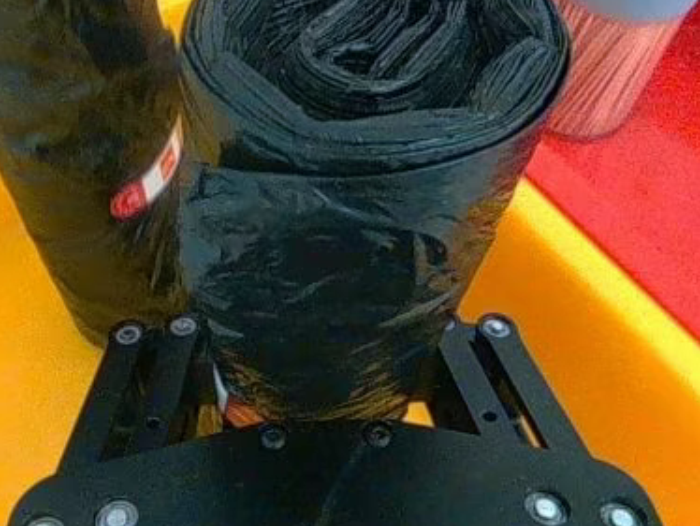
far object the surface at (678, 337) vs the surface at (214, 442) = surface at (678, 337)
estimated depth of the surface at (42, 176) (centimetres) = 15.4
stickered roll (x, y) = (8, 23)
